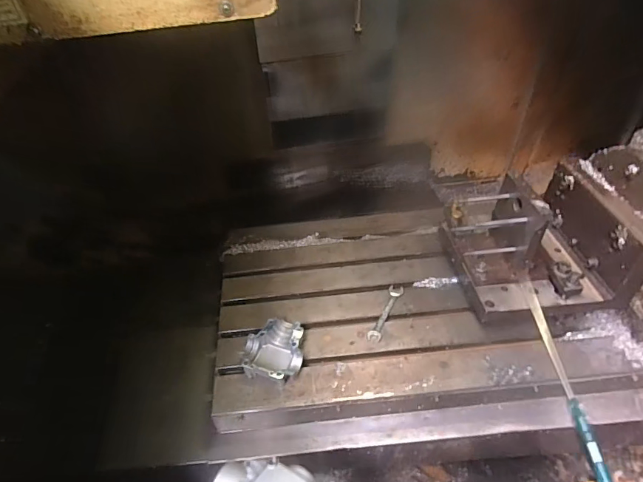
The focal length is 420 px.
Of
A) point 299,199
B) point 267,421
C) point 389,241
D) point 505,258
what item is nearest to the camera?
point 267,421

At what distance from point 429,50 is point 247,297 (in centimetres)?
133.0

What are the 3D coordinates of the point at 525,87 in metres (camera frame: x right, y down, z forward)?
(0.933, -0.703, 2.007)

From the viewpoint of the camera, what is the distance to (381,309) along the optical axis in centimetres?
104.8

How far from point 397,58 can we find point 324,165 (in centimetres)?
62.6

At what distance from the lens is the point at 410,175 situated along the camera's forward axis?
2.197 metres

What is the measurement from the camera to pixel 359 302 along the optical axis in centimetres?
108.1

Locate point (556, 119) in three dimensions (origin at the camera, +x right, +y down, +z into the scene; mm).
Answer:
(1108, -575, 2080)

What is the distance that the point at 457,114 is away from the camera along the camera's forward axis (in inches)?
80.79

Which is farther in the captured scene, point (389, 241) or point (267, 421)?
point (389, 241)

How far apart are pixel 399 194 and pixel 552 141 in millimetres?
861

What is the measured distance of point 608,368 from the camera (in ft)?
3.063

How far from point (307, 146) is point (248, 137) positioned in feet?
0.975

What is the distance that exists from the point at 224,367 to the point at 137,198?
1424mm

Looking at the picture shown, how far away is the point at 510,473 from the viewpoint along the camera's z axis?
122.6 centimetres

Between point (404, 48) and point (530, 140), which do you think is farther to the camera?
point (530, 140)

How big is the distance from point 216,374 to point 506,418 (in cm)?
65.1

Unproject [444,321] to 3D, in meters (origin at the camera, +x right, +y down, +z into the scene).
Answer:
(0.292, 0.193, 1.016)

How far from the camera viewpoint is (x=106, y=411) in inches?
36.05

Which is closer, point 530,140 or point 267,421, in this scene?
point 267,421

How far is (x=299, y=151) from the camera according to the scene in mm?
2132

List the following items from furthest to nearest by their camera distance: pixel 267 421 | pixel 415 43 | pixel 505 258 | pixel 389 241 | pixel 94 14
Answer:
pixel 415 43 → pixel 389 241 → pixel 505 258 → pixel 267 421 → pixel 94 14

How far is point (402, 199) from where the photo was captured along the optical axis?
6.487 feet
